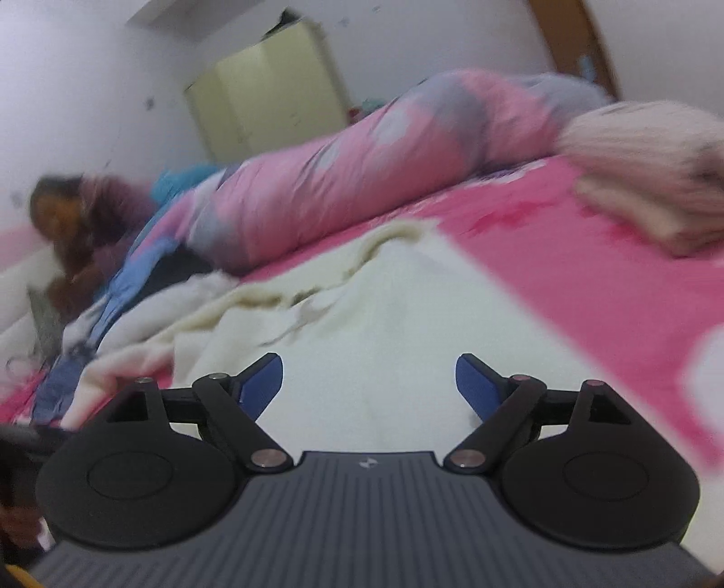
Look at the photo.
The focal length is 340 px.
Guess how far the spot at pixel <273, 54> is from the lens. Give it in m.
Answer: 1.840 m
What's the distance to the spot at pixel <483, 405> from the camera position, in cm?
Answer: 10.2 cm
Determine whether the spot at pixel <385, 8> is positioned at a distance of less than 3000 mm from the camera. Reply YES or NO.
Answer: YES
